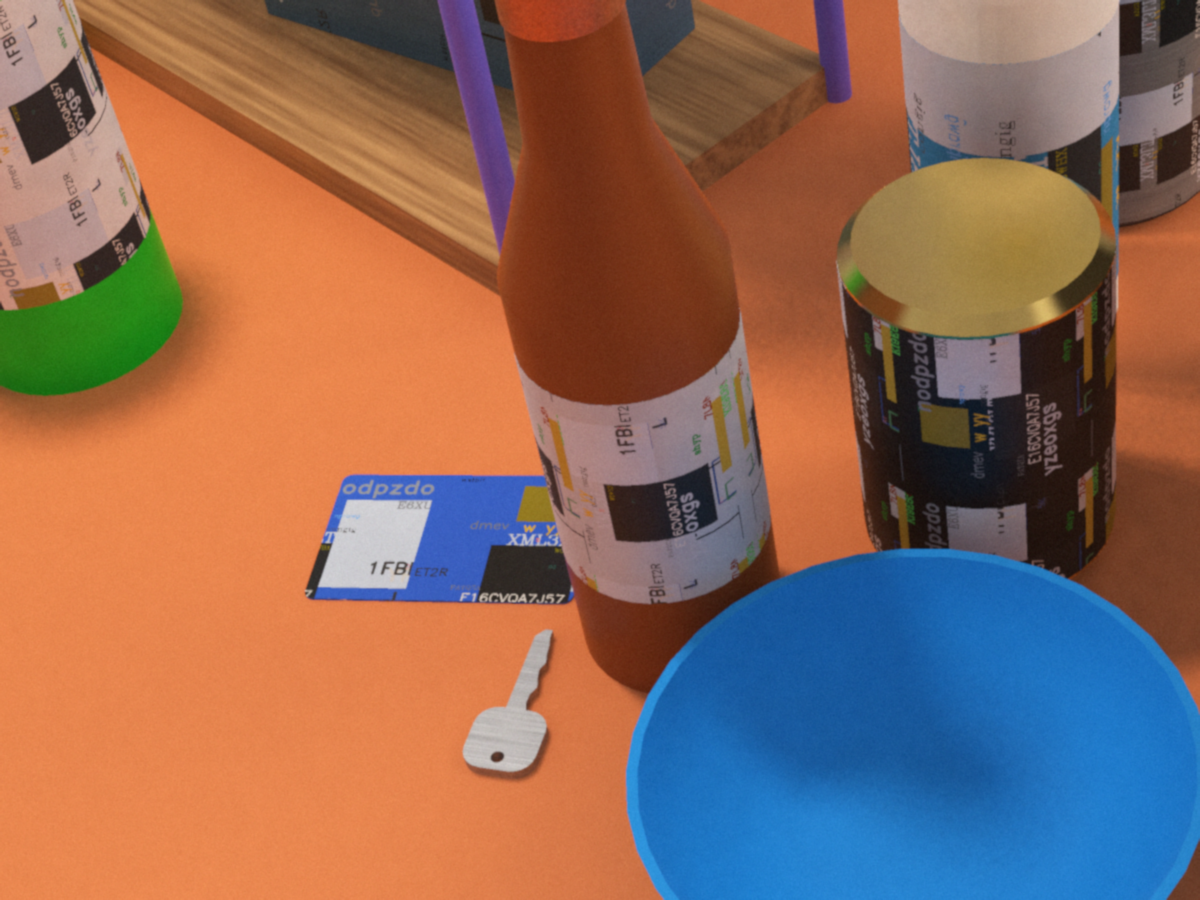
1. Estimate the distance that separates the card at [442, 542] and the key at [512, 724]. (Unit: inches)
Approx. 3.2 inches.
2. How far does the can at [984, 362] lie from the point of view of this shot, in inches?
Approx. 22.7 inches.
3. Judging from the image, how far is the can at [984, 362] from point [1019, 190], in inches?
Approx. 2.2 inches.
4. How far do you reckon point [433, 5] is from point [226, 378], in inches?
Approx. 6.7 inches.
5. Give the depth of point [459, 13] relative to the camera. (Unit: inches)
Approx. 26.8 inches.
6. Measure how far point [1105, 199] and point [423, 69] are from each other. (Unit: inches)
Approx. 11.7 inches.
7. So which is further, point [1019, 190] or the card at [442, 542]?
The card at [442, 542].
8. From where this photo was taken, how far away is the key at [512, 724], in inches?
Approx. 25.0 inches.
